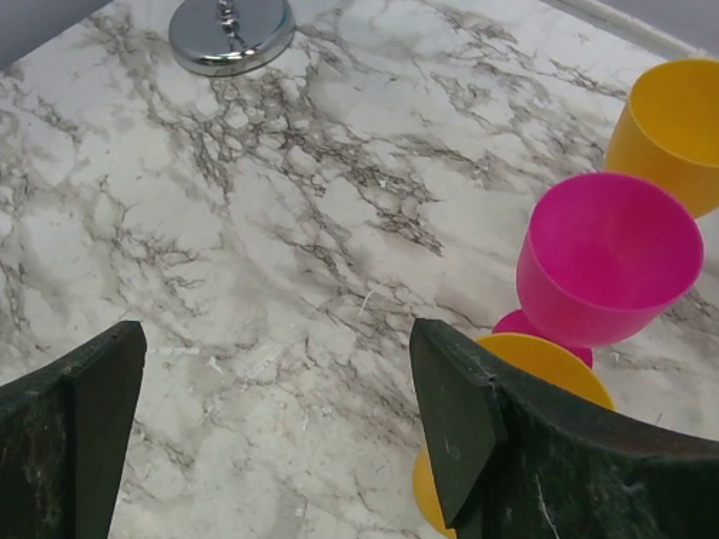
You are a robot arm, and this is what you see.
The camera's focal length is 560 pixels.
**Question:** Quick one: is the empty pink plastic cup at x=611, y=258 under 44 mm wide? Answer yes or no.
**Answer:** no

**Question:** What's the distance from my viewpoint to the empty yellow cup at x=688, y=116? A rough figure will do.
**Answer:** 348 mm

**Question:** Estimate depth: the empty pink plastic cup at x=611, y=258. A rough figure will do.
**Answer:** 334 mm

